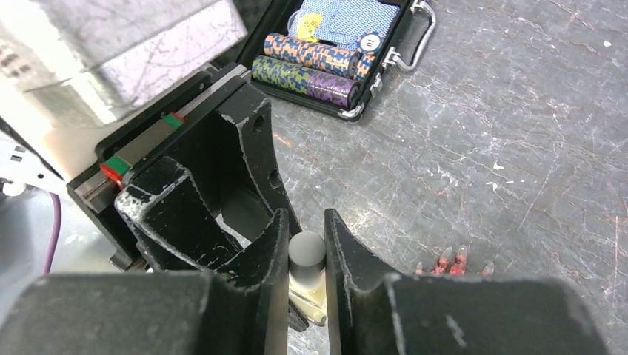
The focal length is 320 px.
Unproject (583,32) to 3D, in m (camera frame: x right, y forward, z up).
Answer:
(0.343, 0.401, 0.185)

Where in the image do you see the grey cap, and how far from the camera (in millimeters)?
(307, 251), 125 millimeters

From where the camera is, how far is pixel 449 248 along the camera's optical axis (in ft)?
1.21

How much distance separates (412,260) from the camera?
0.38m

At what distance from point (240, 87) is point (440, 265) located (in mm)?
323

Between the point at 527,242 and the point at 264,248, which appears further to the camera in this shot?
the point at 527,242

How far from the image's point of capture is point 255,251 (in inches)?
3.65

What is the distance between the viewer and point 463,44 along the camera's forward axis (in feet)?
1.47

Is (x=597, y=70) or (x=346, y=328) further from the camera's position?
(x=597, y=70)

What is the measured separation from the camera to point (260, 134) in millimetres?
131

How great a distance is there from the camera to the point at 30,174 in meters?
0.35

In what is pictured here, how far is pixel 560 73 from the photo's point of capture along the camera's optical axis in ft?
1.30

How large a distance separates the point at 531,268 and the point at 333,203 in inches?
9.32

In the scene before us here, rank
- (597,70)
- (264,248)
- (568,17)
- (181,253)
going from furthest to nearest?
(568,17)
(597,70)
(181,253)
(264,248)

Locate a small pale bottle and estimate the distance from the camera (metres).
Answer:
(309, 305), 0.156 metres

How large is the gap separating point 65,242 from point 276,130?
0.43 m

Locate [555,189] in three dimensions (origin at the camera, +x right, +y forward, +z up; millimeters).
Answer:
(275, 359, -13)

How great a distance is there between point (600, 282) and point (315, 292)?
0.34m

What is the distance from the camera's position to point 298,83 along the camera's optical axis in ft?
1.51
